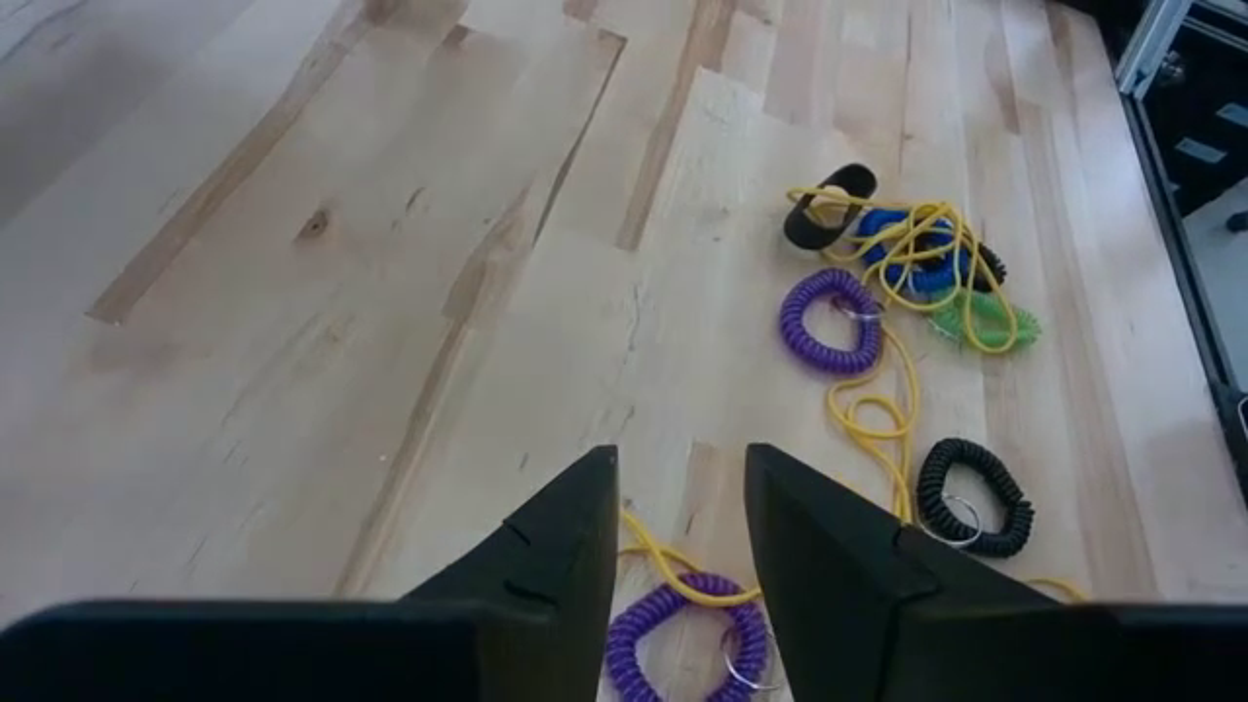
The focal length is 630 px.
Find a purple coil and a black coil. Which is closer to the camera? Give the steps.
Purple coil: at (833, 281), depth ≈ 30.3 cm
Black coil: at (999, 545), depth ≈ 24.3 cm
Comparison: 24.3 < 30.3
Closer: black coil
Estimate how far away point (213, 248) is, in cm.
24.3
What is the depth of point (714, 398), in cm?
26.1
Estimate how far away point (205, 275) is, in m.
0.24
